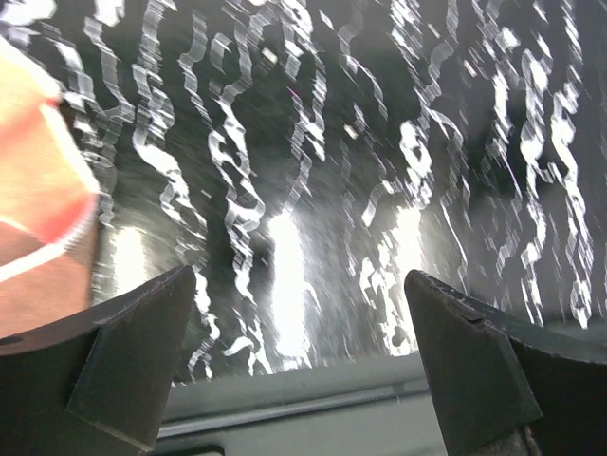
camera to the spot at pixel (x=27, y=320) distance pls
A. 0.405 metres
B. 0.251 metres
B. 0.251 metres
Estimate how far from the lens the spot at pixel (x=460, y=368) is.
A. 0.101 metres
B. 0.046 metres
A. 0.101 metres
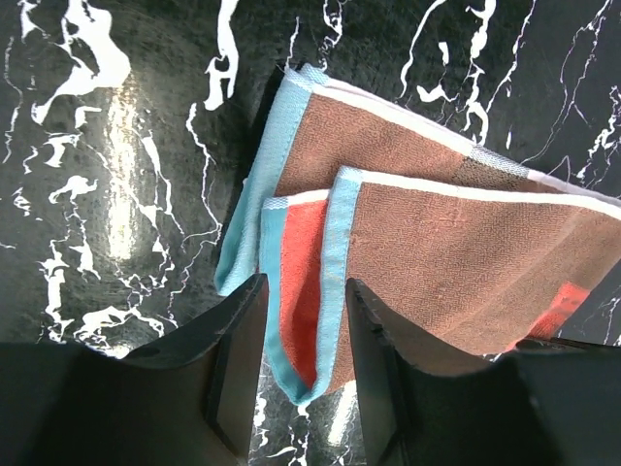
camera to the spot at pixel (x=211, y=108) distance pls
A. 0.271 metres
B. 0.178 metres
B. 0.178 metres
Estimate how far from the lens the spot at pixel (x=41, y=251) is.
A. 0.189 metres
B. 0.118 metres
A. 0.189 metres
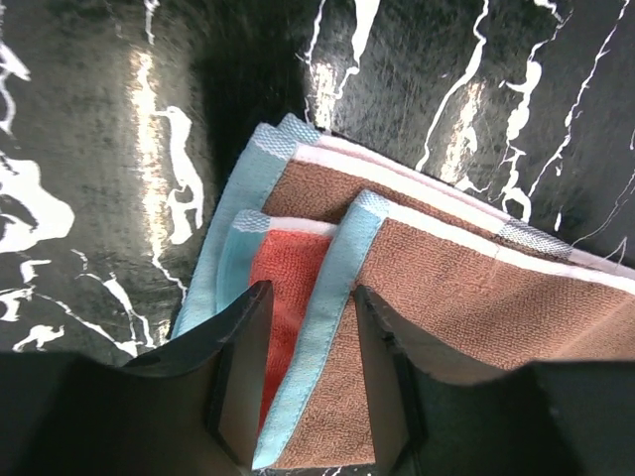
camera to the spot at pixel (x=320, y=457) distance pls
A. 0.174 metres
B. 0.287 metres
A. 0.174 metres
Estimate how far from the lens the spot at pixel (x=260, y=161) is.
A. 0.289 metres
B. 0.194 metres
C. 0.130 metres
C. 0.130 metres
